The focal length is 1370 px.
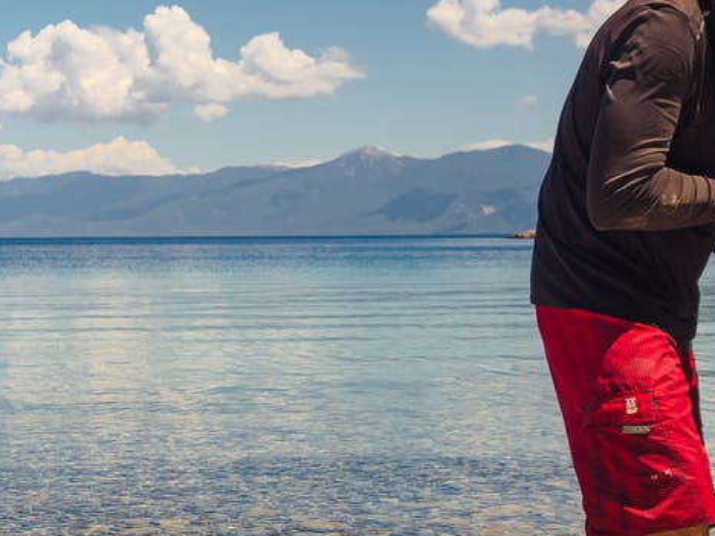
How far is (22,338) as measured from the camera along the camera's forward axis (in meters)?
26.6

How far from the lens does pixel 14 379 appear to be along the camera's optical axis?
60.9 feet

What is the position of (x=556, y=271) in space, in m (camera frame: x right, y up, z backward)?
(0.55, -0.01, -3.83)

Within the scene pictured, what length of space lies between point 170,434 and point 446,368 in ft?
23.5

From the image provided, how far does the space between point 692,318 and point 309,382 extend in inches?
565

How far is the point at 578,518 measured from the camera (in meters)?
9.37

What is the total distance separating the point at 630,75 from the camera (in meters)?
3.41

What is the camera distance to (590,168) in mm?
3474

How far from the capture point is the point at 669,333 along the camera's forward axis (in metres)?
3.75

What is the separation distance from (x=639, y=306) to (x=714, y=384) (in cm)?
1401

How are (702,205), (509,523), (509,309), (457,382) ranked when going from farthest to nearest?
(509,309) > (457,382) > (509,523) > (702,205)

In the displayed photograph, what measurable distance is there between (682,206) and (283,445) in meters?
9.50

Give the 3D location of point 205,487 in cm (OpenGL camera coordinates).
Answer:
(-118, -170, -1049)

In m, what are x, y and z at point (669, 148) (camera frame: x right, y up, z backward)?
(0.80, 0.30, -3.60)

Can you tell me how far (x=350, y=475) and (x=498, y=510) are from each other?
183 centimetres

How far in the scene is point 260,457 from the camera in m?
12.0

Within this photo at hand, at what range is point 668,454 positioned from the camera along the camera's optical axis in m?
3.60

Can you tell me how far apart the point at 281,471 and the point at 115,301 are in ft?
107

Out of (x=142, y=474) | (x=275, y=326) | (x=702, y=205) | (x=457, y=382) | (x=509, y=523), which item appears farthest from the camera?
(x=275, y=326)

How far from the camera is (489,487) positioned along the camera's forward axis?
411 inches

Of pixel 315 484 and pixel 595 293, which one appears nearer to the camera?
pixel 595 293

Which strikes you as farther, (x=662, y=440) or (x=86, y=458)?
(x=86, y=458)
